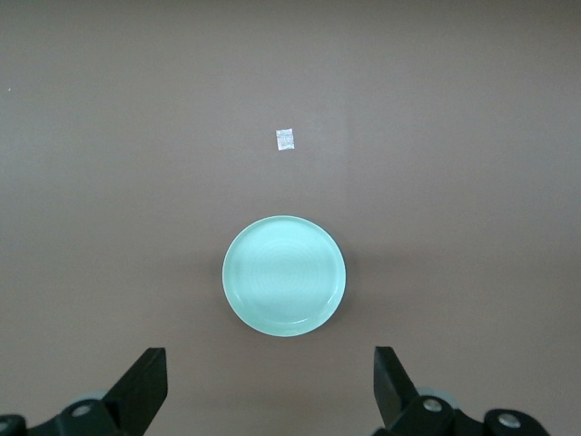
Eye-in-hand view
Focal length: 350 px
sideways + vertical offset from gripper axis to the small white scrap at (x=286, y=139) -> The alignment correction needed for the small white scrap at (x=286, y=139) in the gripper's own frame is 1 millimetre left and 152 millimetres up.
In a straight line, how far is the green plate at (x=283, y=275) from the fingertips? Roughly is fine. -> The separation between the fingertips and the green plate at (x=283, y=275) measures 374 millimetres.
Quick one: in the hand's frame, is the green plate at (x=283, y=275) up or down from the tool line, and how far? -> The up/down move of the end effector in its own frame that lines it up with the green plate at (x=283, y=275) is 52 millimetres down.
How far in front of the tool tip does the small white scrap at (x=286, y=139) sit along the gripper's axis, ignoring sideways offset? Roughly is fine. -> In the gripper's forward direction, the gap from the tips to the small white scrap at (x=286, y=139) measures 369 millimetres.
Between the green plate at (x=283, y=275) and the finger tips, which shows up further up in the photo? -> In the photo, the green plate at (x=283, y=275) appears further up.
